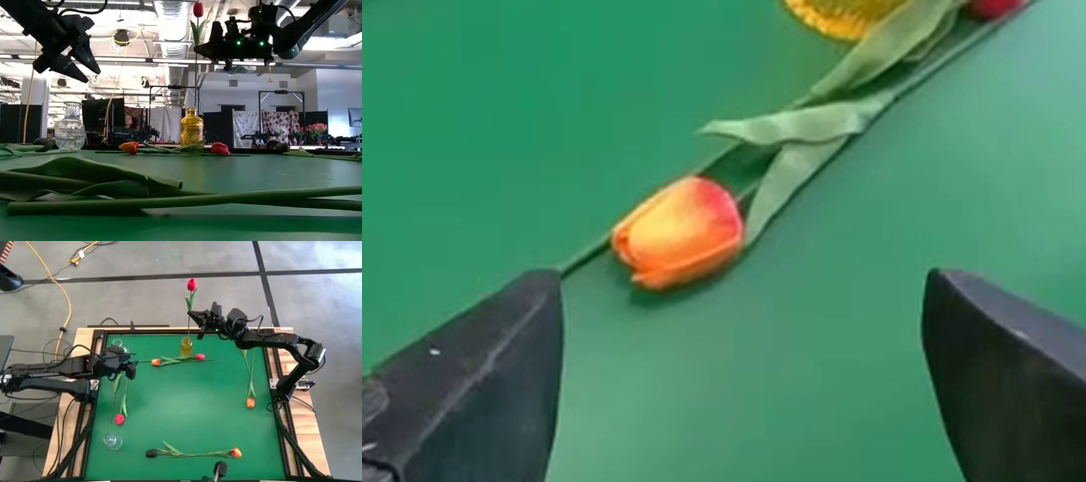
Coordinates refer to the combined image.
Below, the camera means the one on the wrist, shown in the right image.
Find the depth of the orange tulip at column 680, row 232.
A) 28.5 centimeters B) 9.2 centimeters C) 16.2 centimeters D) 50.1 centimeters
A
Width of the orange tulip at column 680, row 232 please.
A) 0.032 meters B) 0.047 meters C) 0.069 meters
B
